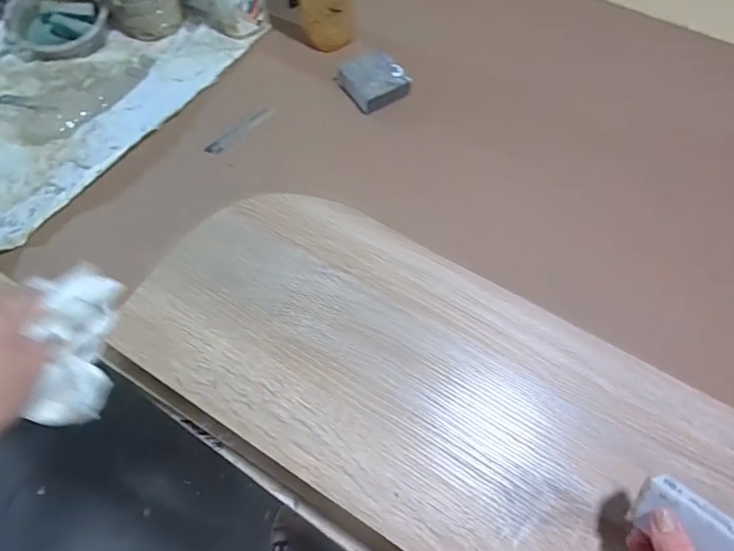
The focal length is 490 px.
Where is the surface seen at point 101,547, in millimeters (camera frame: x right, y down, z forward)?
(-660, 674, 1226)

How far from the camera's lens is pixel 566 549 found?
36.9 cm

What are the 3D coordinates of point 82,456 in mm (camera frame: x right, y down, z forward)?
(-729, 463, 1267)

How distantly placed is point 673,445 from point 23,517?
1470mm

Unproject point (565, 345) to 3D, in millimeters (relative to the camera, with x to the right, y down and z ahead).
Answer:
(176, 62, 438)

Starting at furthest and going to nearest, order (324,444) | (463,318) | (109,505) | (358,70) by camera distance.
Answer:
(109,505) > (358,70) > (463,318) > (324,444)

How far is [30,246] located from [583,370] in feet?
1.874

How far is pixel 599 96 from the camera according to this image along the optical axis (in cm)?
57.7

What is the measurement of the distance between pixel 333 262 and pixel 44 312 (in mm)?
244

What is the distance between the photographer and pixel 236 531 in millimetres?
1187

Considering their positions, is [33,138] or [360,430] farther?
[33,138]

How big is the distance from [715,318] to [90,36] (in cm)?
84.9

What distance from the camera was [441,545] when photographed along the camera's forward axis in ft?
1.218

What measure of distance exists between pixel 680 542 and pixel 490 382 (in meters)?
0.165

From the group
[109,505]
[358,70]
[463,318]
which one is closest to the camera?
[463,318]

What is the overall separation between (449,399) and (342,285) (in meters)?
0.142

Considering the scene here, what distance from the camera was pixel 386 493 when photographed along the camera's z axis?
38.7cm

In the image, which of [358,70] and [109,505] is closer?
[358,70]

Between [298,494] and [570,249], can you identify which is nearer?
[298,494]

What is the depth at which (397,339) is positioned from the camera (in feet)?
1.468

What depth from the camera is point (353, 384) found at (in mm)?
429

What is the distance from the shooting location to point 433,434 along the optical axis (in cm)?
41.0

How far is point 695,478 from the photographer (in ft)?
1.272
